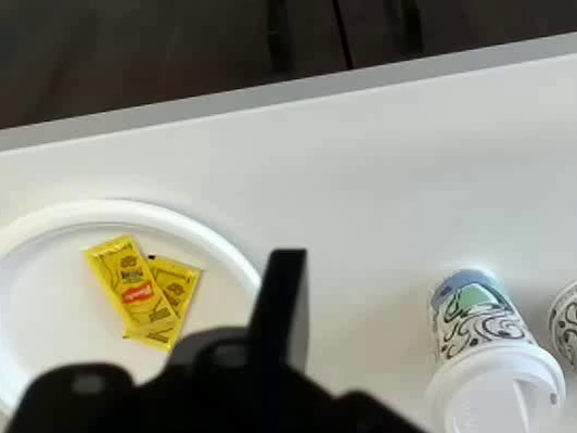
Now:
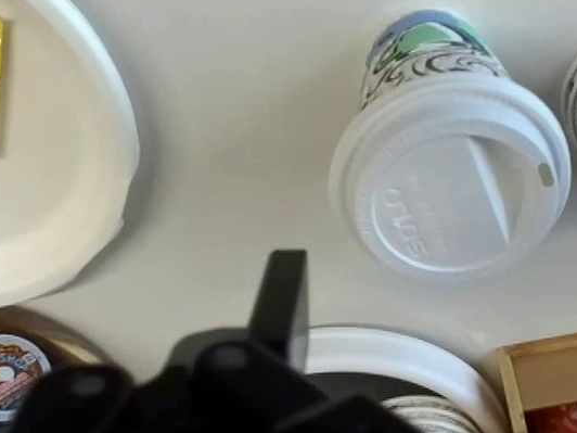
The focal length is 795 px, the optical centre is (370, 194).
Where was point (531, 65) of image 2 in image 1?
[528, 297]
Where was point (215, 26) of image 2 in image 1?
[332, 274]
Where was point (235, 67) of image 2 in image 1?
[341, 298]
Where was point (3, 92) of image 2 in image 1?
[187, 312]
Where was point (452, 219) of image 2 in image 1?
[498, 421]
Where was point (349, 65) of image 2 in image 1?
[414, 297]
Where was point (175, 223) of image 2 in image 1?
hidden
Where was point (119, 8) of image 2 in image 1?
hidden
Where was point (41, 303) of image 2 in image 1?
out of view
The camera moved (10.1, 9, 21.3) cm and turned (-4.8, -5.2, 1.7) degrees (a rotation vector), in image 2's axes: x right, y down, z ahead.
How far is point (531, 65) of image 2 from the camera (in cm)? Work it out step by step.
In image 1: (528, 297)
Lens distortion: small
Corrected for the turn = (528, 297) rotated by (4.8, 5.2, -1.7) degrees = (605, 226)
Shift in y = 226 − 65 = 161 px
Pixels from centre = 226 − 194 = 32 px
Depth = (focal length × move down − pixels from centre × move ahead) / shift = (795 × 9 − 32 × 21.3) / 161 = (7155 − 681.6) / 161 = 6473.4 / 161 = 40.2 cm
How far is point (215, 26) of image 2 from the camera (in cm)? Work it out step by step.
In image 1: (332, 274)
Lens distortion: small
Corrected for the turn = (332, 274) rotated by (4.8, 5.2, -1.7) degrees = (406, 207)
Shift in x = 406 − 215 = 191 px
Pixels from centre = 406 − 370 = 36 px
Depth = (focal length × move right − pixels from centre × move ahead) / shift = (795 × 10.1 − 36 × 21.3) / 191 = (8029.5 − 766.8) / 191 = 7262.7 / 191 = 38.0 cm
